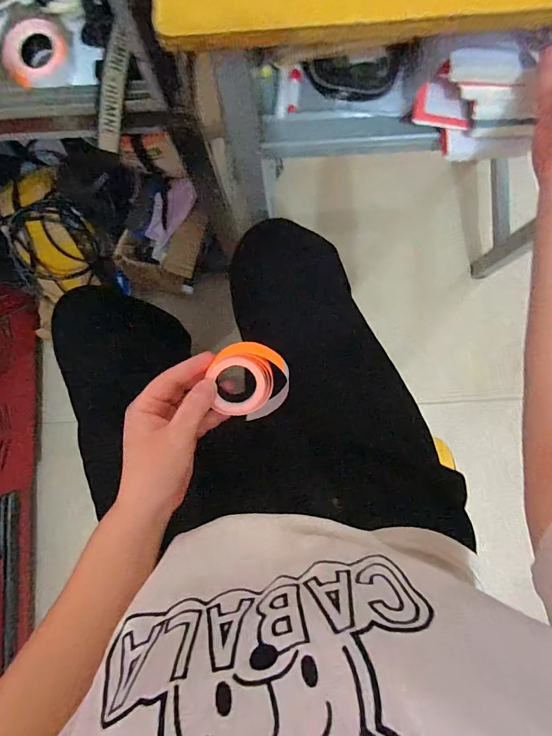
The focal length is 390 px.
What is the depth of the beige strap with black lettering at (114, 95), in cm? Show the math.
Opposite edges: (119, 22), (103, 151)
True size ≈ 12.9 cm
Apparent size = √((119 - 103)² + (151 - 22)²) = 130 px
Depth = focal length · true size / apparent size = 390 · 12.9 / 130 = 38.7 cm
